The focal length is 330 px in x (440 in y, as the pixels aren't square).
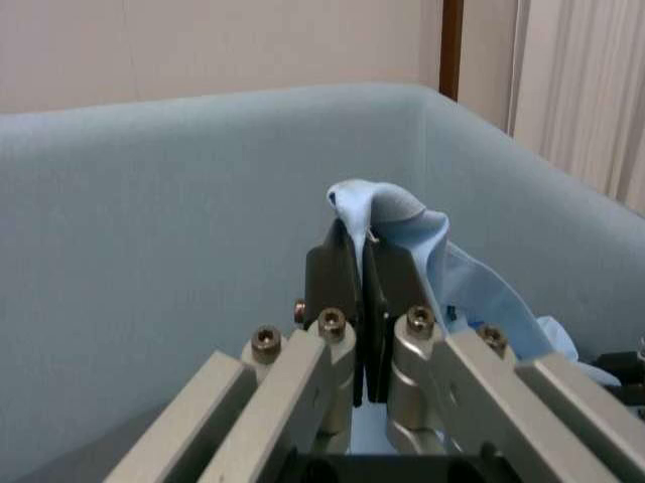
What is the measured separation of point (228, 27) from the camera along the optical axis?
2.001ft

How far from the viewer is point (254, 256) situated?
1.999ft

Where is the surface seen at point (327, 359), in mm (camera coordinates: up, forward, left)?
(-22, 83, -2)

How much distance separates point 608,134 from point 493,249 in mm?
589

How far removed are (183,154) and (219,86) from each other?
16.0cm

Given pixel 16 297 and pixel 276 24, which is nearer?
pixel 16 297

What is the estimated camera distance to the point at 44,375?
481 millimetres

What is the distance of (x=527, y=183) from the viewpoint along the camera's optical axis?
549 millimetres

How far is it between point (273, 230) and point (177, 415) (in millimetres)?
560

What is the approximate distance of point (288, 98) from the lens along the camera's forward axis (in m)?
0.600

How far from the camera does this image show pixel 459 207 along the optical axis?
0.682 metres

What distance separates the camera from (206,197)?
548 millimetres

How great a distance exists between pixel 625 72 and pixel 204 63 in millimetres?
1042

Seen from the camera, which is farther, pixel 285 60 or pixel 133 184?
pixel 285 60

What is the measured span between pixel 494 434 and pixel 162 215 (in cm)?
53.9

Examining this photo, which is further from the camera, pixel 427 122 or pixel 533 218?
pixel 427 122

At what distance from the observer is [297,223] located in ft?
2.112

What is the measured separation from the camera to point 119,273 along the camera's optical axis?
505mm

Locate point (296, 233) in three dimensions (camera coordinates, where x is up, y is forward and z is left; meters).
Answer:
(0.015, 0.646, 0.043)

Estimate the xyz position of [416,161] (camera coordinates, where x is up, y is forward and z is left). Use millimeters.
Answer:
(145, 759, -229)

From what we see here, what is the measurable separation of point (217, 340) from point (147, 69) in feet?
1.240
